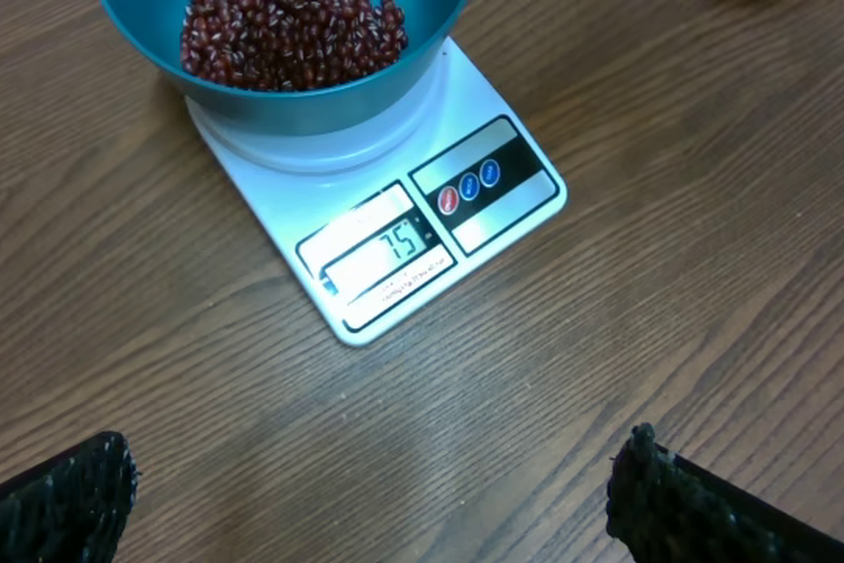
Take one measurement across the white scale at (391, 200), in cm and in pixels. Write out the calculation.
Actual size ~ 15.0 cm
Edges: (266, 230), (486, 80)
Apparent size = sqrt((486 - 266)**2 + (230 - 80)**2) = 266 px
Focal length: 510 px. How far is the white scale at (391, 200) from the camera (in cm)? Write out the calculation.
Distance from the camera = focal length * actual size / apparent size = 510 * 15.0 / 266 = 28.8 cm
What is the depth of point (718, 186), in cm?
30.1
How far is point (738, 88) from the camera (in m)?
0.32
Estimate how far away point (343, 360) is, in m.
0.27
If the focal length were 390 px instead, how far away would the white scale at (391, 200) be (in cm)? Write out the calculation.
Distance from the camera = focal length * actual size / apparent size = 390 * 15.0 / 266 = 22.0 cm
